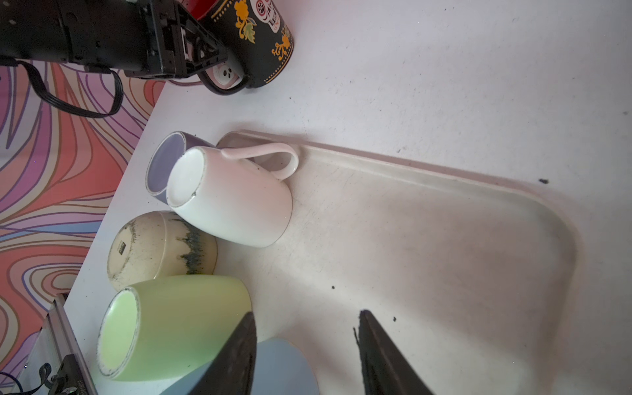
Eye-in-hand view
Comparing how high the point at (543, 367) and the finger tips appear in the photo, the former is lower.
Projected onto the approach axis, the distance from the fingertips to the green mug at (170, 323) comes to 51 mm.
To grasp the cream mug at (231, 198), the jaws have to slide left.
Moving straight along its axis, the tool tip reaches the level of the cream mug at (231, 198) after 104 mm.
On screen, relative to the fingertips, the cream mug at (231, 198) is higher.
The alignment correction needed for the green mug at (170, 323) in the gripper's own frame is 101 mm left and 70 mm down.
